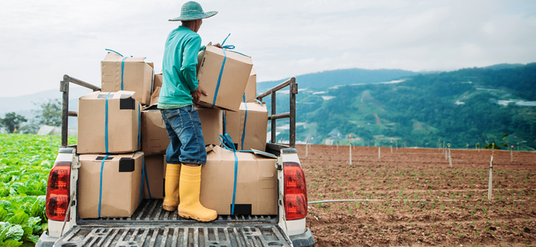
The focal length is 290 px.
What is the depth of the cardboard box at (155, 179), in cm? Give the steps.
Opposite edges: (154, 155), (153, 198)
Actual size ≈ 37.0 cm
Apparent size = √((154 − 153)² + (198 − 155)²) = 43 px
Distance from the camera = focal length × actual size / apparent size = 290 × 37.0 / 43 = 249.5 cm
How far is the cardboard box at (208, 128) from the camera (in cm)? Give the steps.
Opposite edges: (206, 108), (206, 145)
Actual size ≈ 31.7 cm
Apparent size = 145 − 108 = 37 px
Distance from the camera = focal length × actual size / apparent size = 290 × 31.7 / 37 = 248.5 cm
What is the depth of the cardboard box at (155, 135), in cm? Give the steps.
Opposite edges: (152, 109), (156, 154)
Actual size ≈ 37.8 cm
Apparent size = √((156 − 152)² + (154 − 109)²) = 45 px
Distance from the camera = focal length × actual size / apparent size = 290 × 37.8 / 45 = 243.6 cm
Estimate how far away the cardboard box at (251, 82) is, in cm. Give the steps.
Opposite edges: (252, 68), (252, 99)
Actual size ≈ 37.1 cm
Apparent size = 99 − 68 = 31 px
Distance from the camera = focal length × actual size / apparent size = 290 × 37.1 / 31 = 347.1 cm
